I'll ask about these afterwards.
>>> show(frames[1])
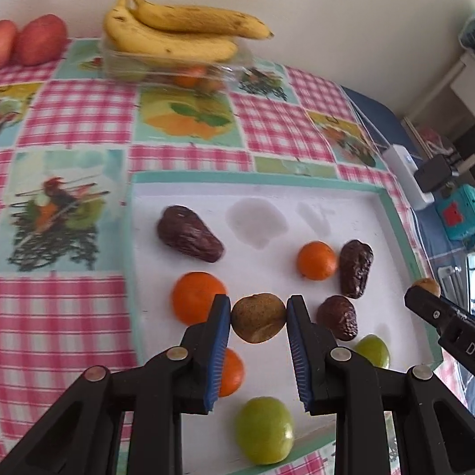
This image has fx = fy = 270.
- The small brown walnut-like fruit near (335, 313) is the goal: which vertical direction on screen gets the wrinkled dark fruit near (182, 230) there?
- down
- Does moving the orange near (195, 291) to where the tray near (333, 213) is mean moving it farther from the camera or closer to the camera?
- farther
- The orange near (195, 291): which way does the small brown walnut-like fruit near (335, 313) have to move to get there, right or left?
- left
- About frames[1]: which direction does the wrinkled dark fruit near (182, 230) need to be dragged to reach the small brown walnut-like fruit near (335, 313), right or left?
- right
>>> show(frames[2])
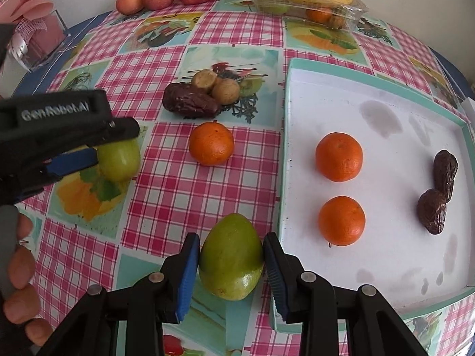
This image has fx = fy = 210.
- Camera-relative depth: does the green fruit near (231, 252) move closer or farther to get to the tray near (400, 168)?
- farther
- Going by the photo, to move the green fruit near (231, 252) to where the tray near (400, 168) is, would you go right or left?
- right
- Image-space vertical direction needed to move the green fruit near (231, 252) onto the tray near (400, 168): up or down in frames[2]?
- up
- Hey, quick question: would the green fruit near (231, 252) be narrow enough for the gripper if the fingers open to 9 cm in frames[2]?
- yes
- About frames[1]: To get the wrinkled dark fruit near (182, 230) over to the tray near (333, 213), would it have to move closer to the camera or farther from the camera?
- farther
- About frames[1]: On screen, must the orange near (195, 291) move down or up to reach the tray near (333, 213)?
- up
